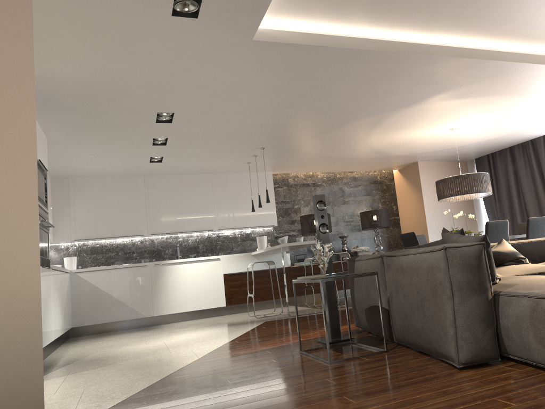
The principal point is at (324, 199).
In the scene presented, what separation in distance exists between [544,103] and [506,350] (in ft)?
15.9

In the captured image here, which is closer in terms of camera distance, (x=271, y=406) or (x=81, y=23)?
(x=271, y=406)

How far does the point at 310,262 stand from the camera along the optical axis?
925 centimetres

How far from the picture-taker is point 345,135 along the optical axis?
6.90m

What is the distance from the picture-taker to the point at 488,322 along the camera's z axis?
2598mm

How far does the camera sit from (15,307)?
6.23ft

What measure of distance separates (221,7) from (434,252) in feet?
7.23

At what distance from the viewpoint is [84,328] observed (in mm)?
7025

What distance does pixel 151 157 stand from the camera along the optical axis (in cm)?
711

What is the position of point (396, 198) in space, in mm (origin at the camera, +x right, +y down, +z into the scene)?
(1582, -20, 10254)

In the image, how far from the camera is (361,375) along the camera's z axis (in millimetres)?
2695

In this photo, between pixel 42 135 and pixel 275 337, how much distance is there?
11.5ft

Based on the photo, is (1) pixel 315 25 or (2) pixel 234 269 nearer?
(1) pixel 315 25

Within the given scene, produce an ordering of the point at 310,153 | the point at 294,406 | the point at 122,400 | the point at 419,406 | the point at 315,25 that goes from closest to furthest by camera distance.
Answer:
the point at 419,406
the point at 294,406
the point at 122,400
the point at 315,25
the point at 310,153

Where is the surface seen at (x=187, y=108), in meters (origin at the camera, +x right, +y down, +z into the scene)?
(-1.49, -1.00, 5.12)

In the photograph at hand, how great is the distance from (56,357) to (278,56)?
3898mm

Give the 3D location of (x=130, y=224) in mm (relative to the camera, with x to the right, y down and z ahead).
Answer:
(-3231, 410, 7801)

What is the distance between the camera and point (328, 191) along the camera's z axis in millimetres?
9662

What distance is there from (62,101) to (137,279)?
3.60 metres

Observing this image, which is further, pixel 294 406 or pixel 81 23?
pixel 81 23

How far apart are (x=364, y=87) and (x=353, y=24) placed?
3.49 feet

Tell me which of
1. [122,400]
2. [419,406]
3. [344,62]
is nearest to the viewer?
[419,406]

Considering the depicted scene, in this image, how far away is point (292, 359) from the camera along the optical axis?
11.2 ft
